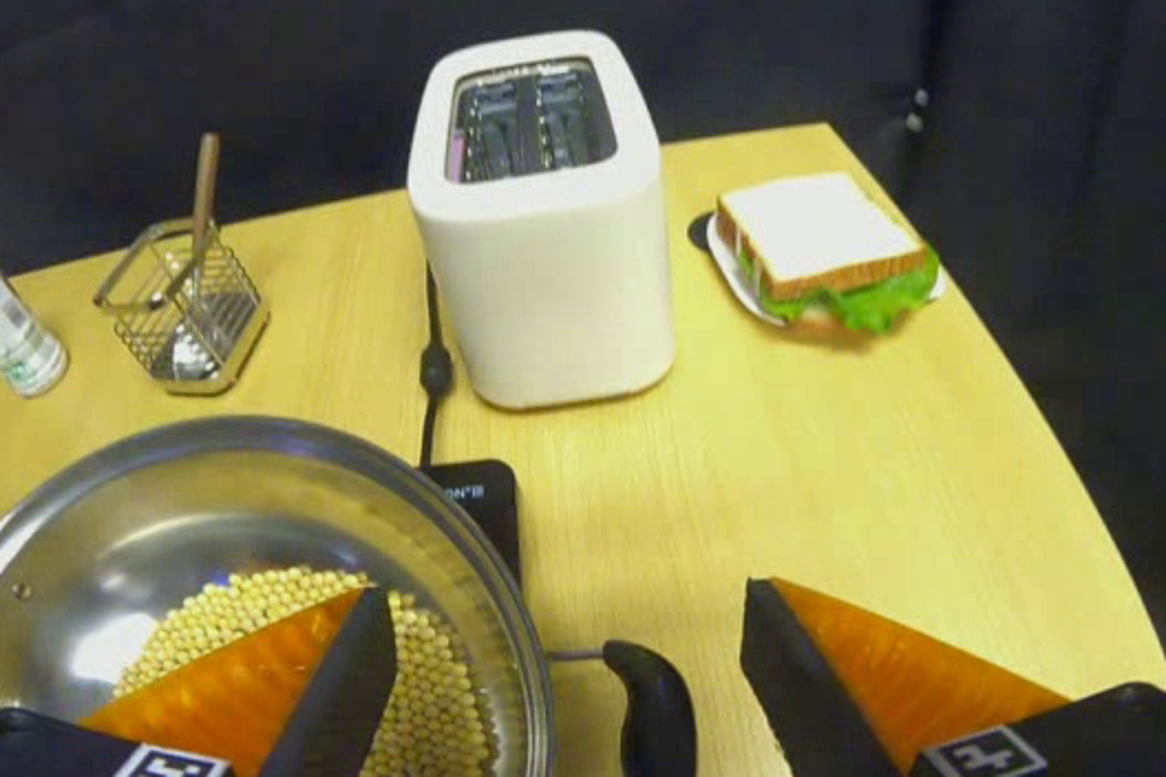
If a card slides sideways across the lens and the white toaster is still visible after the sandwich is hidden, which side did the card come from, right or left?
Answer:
Right
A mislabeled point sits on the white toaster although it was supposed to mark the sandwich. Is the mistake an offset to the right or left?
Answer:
Left
